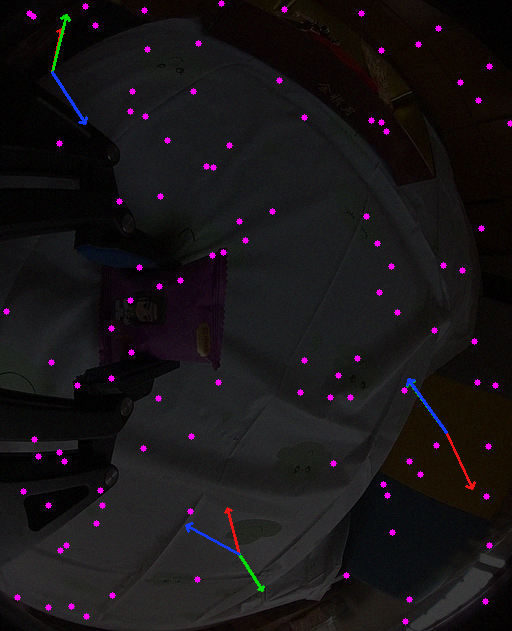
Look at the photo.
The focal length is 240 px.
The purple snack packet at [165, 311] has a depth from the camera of 9.9cm.
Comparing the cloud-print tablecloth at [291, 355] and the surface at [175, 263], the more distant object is the cloud-print tablecloth at [291, 355].
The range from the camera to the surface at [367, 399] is 20.0cm.
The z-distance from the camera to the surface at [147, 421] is 12.5cm.
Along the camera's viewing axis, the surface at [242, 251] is 13.9cm out.
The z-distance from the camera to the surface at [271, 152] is 13.9cm.
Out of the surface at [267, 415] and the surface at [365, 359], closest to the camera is the surface at [267, 415].
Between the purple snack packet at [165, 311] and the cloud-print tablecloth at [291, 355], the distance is 9.5cm.
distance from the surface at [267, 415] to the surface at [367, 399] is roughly 11.4cm
